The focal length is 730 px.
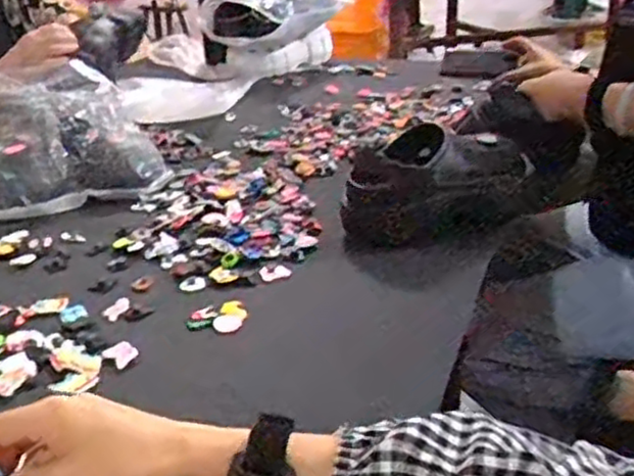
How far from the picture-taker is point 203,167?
3.586 ft

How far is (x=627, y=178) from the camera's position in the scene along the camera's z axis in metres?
1.172

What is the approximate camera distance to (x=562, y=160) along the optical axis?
115.1cm

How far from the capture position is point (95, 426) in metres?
0.405

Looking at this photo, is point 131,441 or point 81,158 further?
point 81,158

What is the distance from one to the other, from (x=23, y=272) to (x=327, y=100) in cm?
69.5

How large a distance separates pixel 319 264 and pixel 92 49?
678mm

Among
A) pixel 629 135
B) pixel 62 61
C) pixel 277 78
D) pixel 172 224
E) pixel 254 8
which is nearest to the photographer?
pixel 172 224

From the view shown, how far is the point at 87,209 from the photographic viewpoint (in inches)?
37.12

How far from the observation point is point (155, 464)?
1.291ft

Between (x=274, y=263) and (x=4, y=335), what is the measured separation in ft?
0.899

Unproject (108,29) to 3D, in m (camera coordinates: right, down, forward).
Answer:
(-0.361, -0.362, 1.260)

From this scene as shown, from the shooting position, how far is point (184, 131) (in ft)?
4.024

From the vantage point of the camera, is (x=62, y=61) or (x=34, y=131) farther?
(x=62, y=61)

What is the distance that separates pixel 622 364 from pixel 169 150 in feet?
2.557

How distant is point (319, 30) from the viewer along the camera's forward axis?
1566mm

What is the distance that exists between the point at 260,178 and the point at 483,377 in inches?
21.45

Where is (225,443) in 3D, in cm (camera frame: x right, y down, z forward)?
(-5.1, 11.3, 40.1)

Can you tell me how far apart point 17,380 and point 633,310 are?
833 mm

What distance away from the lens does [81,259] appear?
0.829 m

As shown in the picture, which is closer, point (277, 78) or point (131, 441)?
point (131, 441)

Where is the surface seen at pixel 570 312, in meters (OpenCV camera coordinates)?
(0.391, 0.114, 1.119)

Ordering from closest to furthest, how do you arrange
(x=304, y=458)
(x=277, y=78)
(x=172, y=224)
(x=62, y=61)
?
1. (x=304, y=458)
2. (x=172, y=224)
3. (x=62, y=61)
4. (x=277, y=78)
